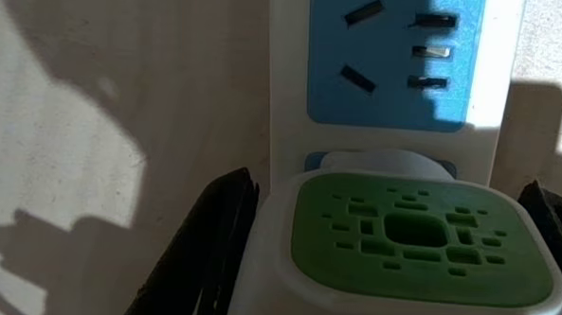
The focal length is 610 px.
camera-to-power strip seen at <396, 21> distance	4.9 in.
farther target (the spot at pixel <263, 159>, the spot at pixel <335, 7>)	The spot at pixel <263, 159>.
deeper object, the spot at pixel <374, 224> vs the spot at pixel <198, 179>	The spot at pixel <198, 179>.
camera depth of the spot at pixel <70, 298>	8.5 in.
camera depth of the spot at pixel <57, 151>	7.7 in.
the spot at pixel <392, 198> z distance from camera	3.7 in.
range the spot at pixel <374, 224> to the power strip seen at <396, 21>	2.1 in.
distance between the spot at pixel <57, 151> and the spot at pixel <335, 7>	4.3 in.
